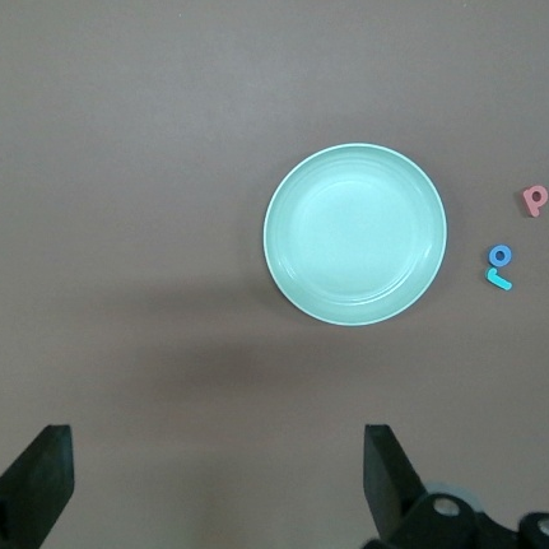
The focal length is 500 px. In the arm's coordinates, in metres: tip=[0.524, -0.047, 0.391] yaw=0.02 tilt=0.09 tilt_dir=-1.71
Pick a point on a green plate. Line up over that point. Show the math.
Green plate: pixel (356, 231)
Where the gripper would land: (247, 241)
Error right in the image ≈ 0.122 m
Error up in the image ≈ 0.010 m
Image right, in the arm's axes = (cos(yaw), sin(yaw)) = (cos(0.02), sin(0.02)) = (1.000, 0.020)
Image up, in the arm's axes = (-sin(yaw), cos(yaw)) = (-0.020, 1.000)
Move = error right × image right + error up × image up = 0.122 × (1.000, 0.020) + 0.010 × (-0.020, 1.000) = (0.122, 0.012) m
Goal = tip + move = (0.524, -0.047) + (0.122, 0.012) = (0.646, -0.035) m
Distance to move = √(0.122² + 0.012²) = 0.123 m
Lined up to begin with (within 0.02 m)? 0.123 ≥ 0.02, so no
